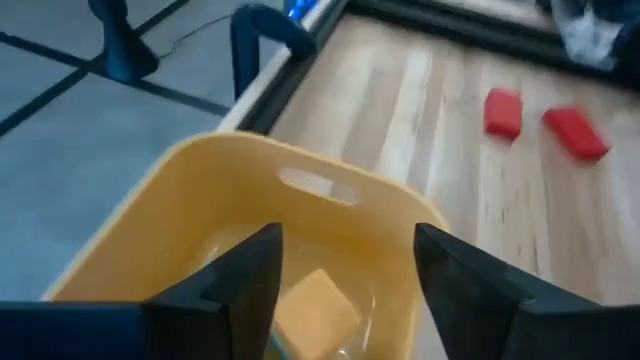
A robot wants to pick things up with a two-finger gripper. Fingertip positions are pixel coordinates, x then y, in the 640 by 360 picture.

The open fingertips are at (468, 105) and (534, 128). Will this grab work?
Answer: Yes

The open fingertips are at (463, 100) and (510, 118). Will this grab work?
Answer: No

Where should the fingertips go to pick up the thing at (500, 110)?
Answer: [[475, 105], [527, 120]]

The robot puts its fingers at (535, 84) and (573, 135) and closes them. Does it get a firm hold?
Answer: No

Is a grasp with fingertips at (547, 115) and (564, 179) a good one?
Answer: No

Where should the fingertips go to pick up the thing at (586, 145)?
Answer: [[553, 106], [594, 163]]

